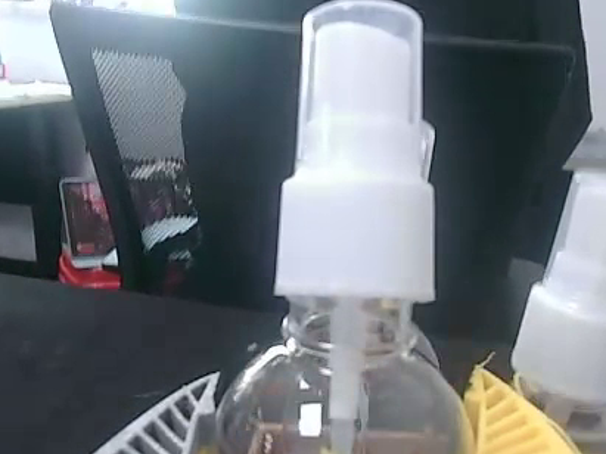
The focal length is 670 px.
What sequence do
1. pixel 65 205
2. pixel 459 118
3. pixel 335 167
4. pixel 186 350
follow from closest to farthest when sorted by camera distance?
pixel 335 167 < pixel 186 350 < pixel 459 118 < pixel 65 205

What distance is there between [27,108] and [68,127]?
0.15 m

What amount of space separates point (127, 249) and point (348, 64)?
2.338 feet

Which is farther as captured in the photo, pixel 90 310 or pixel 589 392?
pixel 90 310

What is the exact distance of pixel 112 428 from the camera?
0.31 meters

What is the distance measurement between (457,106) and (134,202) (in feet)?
1.26

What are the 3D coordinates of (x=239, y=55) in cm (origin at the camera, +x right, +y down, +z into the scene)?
(-5.3, -14.4, 58.0)

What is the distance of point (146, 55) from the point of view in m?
0.62

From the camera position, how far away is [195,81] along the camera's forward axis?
61.4 cm

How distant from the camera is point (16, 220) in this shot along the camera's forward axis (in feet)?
8.50

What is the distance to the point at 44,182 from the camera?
7.894ft

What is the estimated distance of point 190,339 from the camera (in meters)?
0.40

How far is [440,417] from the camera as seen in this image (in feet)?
0.34

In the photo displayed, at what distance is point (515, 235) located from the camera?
65.3 cm

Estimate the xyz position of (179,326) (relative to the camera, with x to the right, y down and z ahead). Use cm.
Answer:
(-7.8, 6.2, 42.0)

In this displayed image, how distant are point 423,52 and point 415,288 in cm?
47.1

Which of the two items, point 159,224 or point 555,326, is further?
point 159,224

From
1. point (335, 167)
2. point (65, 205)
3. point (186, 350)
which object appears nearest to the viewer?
point (335, 167)

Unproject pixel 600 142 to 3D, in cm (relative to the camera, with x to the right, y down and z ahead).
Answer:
(70.6, -20.0, 160.5)

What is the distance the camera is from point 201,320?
0.43m

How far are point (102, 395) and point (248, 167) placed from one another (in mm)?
350

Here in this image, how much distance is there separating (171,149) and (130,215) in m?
0.12
